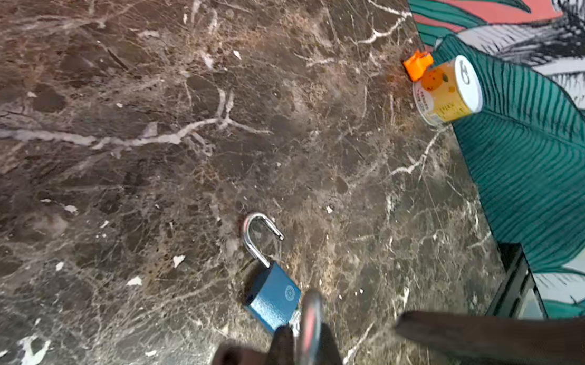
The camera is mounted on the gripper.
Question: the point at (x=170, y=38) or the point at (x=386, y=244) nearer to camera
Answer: point at (x=170, y=38)

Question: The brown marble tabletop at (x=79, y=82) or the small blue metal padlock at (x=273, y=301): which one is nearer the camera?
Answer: brown marble tabletop

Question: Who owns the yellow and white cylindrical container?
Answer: Can't tell from the photo.

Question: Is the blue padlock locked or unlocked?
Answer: The blue padlock is unlocked, with its shackle open.

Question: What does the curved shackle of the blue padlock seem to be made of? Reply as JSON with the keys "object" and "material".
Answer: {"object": "padlock shackle", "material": "metal"}

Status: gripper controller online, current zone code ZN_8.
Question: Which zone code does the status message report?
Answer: The status message reports zone code ZN_8.

